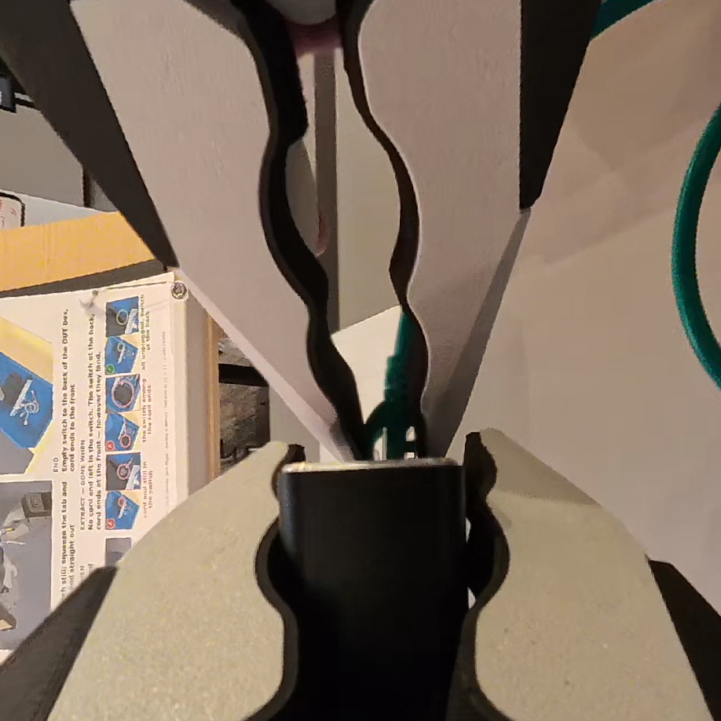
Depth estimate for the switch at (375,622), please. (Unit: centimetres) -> About 8.3 cm.
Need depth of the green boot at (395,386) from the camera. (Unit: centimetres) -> About 13.6 cm.
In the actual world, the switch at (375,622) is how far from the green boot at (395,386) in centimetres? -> About 6.1 cm.
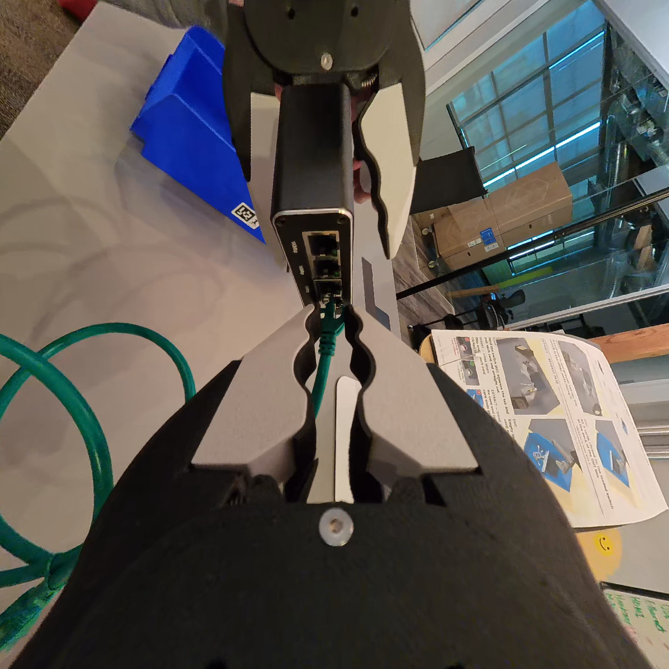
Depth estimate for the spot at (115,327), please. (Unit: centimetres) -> About 19.3 cm.
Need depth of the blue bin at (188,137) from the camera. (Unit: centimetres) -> About 30.7 cm.
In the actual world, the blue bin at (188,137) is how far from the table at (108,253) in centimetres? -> About 15.2 cm.
